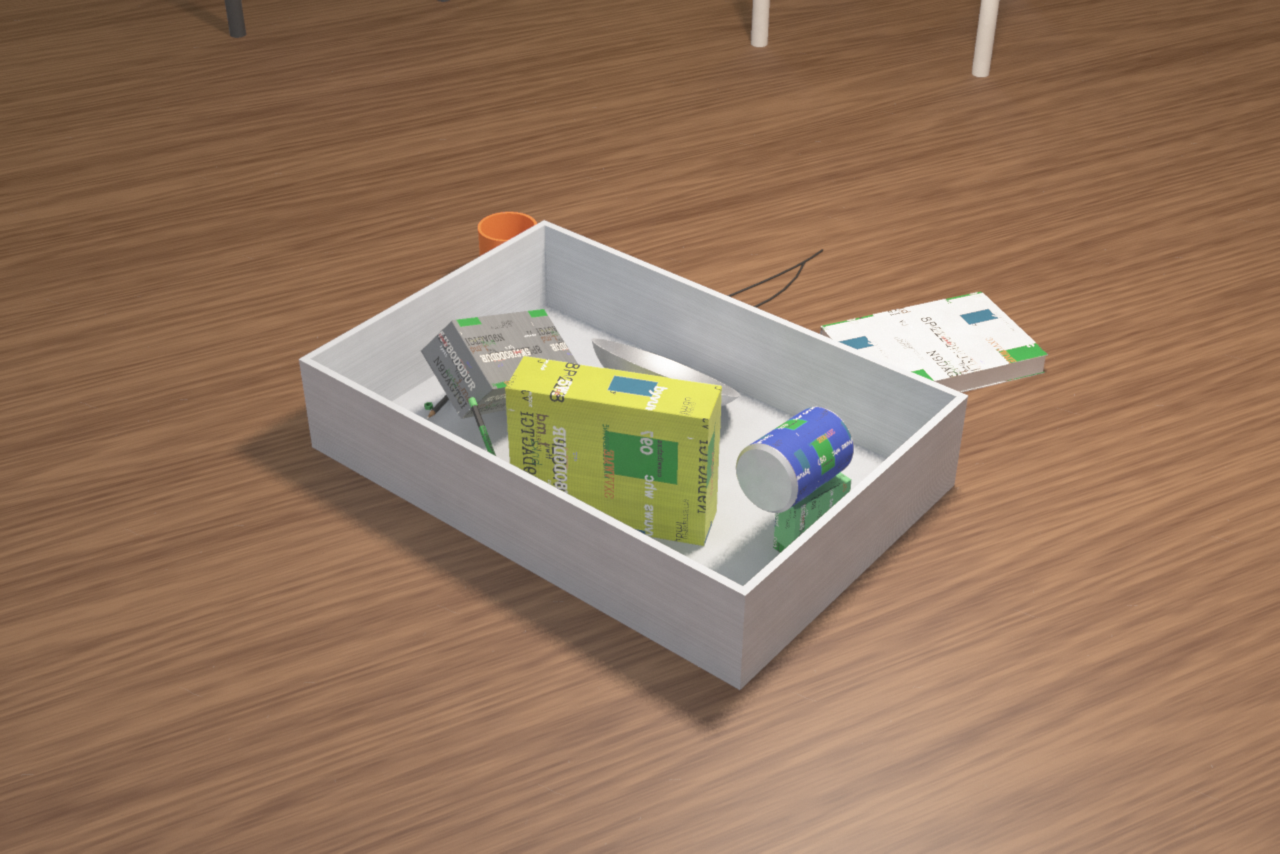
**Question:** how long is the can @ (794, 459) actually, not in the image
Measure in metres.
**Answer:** 0.12m

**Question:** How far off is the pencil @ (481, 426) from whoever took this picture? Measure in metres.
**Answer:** 1.68m

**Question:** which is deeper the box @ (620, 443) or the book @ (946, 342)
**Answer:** The book

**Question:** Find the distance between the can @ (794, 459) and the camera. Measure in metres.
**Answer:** 1.53m

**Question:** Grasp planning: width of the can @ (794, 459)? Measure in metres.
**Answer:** 0.07m

